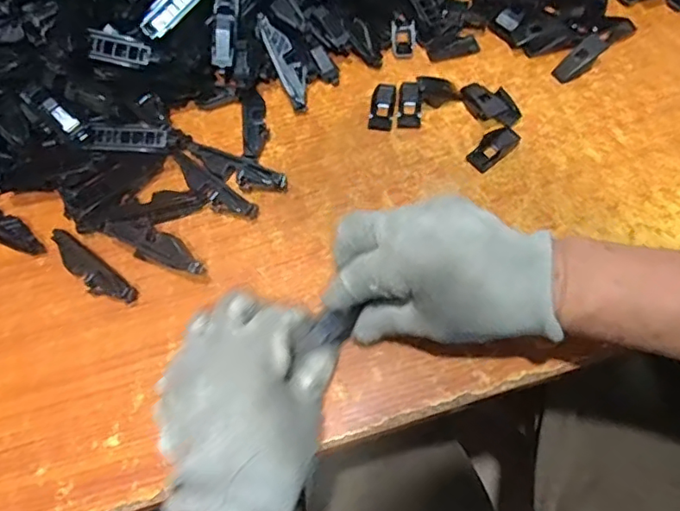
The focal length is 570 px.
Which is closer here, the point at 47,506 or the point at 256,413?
the point at 256,413

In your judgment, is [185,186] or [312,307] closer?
[312,307]

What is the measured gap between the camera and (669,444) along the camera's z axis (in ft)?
1.46

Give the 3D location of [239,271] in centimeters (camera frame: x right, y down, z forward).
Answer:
(-7.1, 1.1, 39.7)

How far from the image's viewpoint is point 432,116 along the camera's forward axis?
0.44 m

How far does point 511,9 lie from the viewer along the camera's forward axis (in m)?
0.46

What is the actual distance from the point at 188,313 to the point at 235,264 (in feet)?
0.15

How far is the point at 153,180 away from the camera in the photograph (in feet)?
1.41

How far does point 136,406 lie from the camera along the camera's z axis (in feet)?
1.20

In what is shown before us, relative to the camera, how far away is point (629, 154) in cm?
41.5

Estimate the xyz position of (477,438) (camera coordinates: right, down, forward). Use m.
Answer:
(0.221, 0.293, 0.907)

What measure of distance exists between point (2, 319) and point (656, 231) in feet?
1.50

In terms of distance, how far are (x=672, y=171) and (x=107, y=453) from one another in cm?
43.0

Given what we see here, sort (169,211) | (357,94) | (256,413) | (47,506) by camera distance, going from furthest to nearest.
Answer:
(357,94) → (169,211) → (47,506) → (256,413)

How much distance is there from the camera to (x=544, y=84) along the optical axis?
0.45 m

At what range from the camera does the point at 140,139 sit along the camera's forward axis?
41.1 centimetres

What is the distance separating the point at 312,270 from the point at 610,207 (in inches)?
8.43

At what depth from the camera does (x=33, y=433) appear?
1.178 feet

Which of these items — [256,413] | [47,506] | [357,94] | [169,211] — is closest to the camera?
[256,413]

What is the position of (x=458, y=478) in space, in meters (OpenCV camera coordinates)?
(0.100, 0.188, 0.478)

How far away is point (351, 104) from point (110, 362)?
0.861 ft

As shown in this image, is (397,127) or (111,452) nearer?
(111,452)

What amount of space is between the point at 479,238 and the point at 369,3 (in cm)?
25.0
